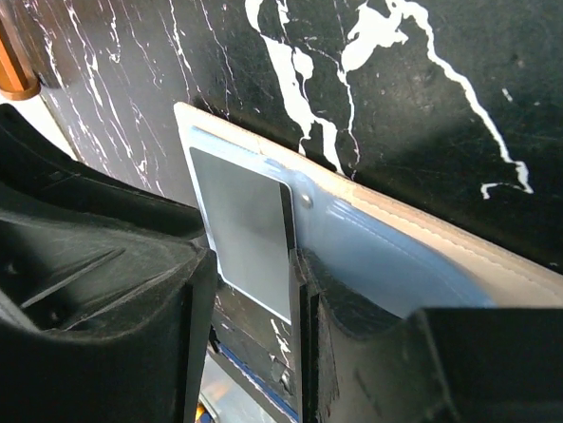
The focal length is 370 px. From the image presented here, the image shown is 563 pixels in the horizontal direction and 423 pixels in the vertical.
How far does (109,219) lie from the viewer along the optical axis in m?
0.169

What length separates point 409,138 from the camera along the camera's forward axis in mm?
90

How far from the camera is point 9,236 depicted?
15.9cm

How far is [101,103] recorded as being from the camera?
275mm

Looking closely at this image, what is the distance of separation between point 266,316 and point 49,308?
4.56 inches

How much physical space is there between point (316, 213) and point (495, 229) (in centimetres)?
5.4

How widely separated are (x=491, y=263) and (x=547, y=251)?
0.036 ft

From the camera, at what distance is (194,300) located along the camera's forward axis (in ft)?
0.335

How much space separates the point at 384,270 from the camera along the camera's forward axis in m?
0.112

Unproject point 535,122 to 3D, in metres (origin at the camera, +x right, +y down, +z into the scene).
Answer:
(0.046, -0.016, 0.068)

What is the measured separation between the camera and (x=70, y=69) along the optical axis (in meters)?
0.297

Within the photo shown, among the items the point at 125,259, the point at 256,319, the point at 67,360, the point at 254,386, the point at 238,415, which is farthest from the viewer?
the point at 238,415

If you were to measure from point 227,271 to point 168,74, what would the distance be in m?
0.105

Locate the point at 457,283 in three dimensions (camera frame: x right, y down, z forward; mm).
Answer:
(44, 18, 93)

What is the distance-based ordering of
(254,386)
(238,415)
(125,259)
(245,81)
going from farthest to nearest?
(238,415) > (254,386) > (125,259) > (245,81)

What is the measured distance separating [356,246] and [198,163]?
0.087 meters

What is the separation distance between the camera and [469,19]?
0.068 metres

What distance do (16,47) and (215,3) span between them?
38.9cm

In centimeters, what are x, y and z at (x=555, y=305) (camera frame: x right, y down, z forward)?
(5.9, 2.0, 8.0)

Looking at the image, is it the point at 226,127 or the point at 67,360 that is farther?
the point at 226,127

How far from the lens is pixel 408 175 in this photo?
0.096m

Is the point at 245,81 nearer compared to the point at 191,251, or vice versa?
the point at 245,81

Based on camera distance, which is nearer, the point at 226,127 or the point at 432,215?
the point at 432,215
